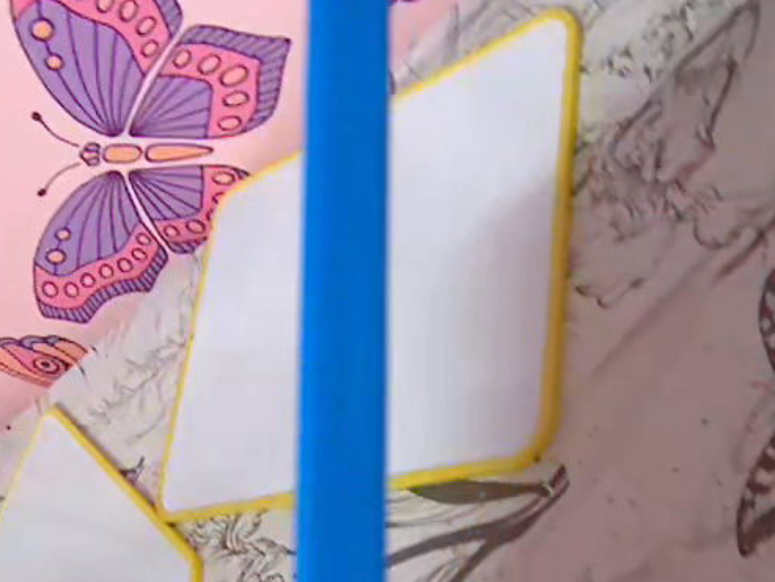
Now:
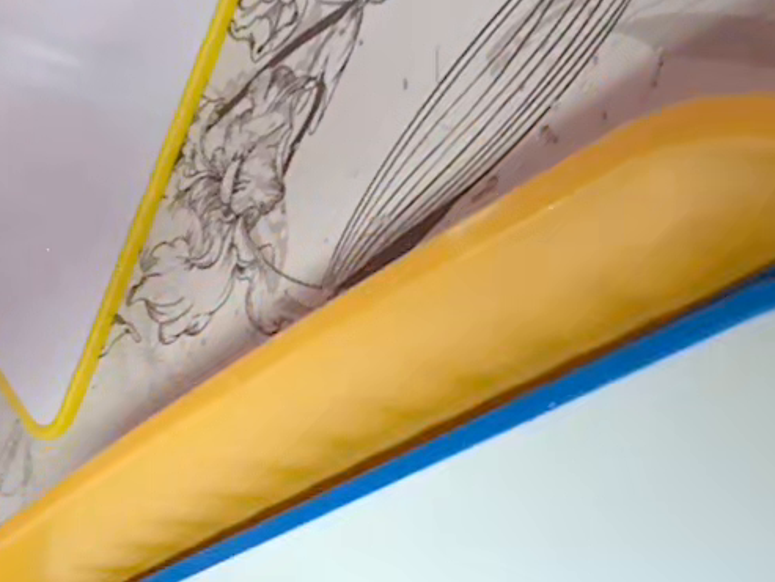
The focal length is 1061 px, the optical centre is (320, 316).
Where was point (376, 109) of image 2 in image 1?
out of view
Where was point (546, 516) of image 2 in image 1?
out of view
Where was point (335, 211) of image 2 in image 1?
out of view
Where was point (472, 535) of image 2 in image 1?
out of view
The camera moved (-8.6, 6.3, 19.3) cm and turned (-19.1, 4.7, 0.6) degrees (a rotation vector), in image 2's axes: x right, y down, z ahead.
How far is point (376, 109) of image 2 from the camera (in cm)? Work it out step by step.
Match in image 1: out of view, so can't triangulate
Depth by eye ≈ 33.2 cm
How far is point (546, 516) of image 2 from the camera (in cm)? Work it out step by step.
Match in image 1: out of view, so can't triangulate
Depth by eye ≈ 24.8 cm
